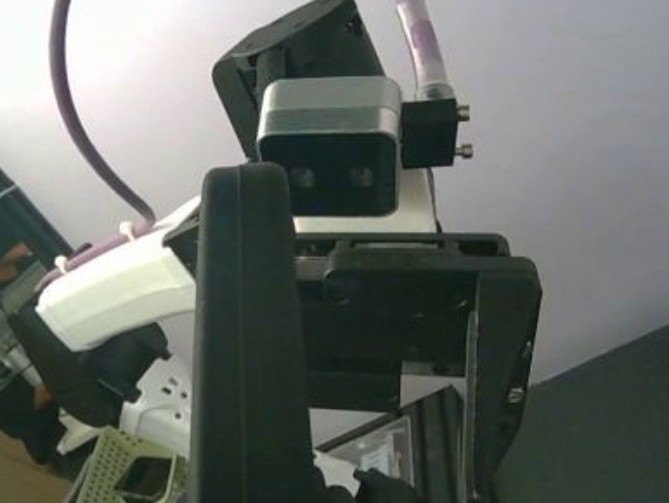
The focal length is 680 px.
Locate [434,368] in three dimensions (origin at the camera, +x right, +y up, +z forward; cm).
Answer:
(3.8, -4.6, 26.8)

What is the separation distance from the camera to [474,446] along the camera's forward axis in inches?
7.74

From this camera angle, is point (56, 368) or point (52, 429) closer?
point (56, 368)

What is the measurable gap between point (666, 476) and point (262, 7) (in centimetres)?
55.0

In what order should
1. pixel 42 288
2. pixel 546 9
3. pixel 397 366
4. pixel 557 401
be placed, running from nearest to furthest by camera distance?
1. pixel 397 366
2. pixel 42 288
3. pixel 546 9
4. pixel 557 401

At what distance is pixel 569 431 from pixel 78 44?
63.6 centimetres

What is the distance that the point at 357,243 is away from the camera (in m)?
0.253

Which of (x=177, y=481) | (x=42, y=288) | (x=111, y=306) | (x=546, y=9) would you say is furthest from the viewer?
(x=177, y=481)

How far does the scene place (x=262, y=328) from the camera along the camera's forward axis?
8.4cm

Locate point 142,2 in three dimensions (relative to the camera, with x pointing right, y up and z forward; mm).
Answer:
(-193, 251, 676)

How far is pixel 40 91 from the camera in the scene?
73.1 centimetres

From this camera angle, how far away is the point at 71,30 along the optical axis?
0.694 metres

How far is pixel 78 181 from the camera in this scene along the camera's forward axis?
78.6 cm

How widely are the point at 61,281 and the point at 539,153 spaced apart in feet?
1.599

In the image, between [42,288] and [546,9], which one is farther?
[546,9]

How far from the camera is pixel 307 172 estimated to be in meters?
0.213

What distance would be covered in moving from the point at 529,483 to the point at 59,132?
62.2 cm

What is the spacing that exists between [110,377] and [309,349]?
308 millimetres

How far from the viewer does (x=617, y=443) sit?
2.109ft

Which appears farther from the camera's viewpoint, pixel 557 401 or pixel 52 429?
pixel 52 429

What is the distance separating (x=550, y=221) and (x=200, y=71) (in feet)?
1.310

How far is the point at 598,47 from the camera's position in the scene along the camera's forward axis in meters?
0.675

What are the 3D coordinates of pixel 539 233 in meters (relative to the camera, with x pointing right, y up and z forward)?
(0.216, 0.018, 0.759)
